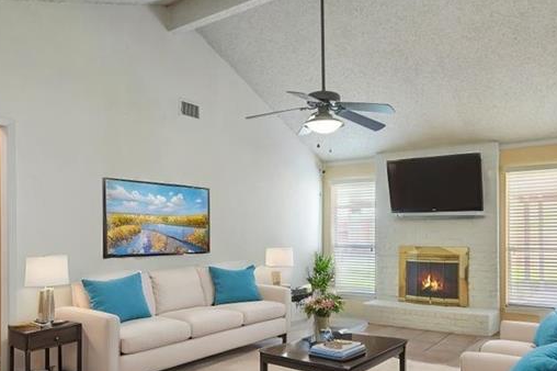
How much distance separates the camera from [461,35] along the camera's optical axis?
503cm

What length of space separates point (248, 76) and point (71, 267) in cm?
330

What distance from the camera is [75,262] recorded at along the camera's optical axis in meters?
4.79

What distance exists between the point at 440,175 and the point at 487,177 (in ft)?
2.03

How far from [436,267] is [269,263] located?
7.85 feet

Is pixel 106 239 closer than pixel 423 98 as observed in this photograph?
Yes

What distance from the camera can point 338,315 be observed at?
25.4 feet

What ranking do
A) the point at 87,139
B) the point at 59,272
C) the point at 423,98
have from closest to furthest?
the point at 59,272 → the point at 87,139 → the point at 423,98

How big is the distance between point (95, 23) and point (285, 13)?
190 cm

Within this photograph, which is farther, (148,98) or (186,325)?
(148,98)

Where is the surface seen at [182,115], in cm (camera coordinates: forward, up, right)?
(596, 78, -108)

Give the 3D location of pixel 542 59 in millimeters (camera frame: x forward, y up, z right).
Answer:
(5019, 1263, 2688)

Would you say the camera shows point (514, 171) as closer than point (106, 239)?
No

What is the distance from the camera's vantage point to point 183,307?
5204 mm

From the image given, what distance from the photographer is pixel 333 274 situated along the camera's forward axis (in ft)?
25.9

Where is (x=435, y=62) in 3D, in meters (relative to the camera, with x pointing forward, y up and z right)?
(5.48, 1.33, 1.73)

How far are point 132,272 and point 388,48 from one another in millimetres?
3580

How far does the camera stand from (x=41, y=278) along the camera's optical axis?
411 centimetres

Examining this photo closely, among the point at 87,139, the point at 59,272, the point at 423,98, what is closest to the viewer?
the point at 59,272

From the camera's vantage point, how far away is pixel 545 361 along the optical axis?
199cm

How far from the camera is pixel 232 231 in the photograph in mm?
6404

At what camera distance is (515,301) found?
20.8 ft

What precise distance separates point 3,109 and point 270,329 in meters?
3.28
